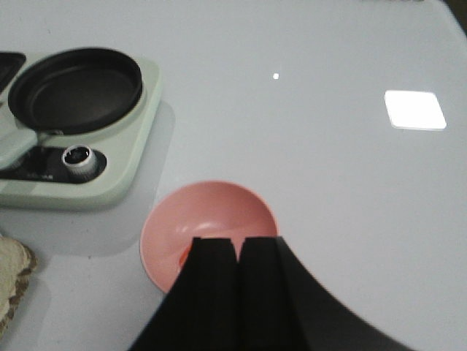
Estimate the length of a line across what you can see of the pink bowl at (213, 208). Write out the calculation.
Actual size ≈ 13.2 cm
Edge pixels: (141, 256), (259, 197)
Apparent size = √((259 - 141)² + (256 - 197)²) = 132 px
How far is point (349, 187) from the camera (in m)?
0.456
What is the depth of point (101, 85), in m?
0.505
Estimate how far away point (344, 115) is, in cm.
54.2
